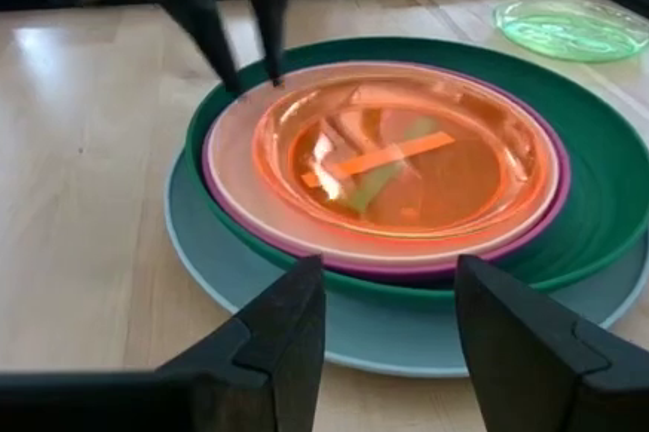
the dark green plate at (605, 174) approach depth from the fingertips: 16.3 centimetres
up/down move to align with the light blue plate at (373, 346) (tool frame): 6.9 centimetres down
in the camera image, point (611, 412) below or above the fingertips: below
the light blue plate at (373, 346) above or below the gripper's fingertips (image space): below
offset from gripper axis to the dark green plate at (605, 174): 13.6 centimetres to the right / 2.3 centimetres down
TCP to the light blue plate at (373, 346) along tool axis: 7.0 centimetres
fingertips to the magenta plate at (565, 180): 16.8 centimetres
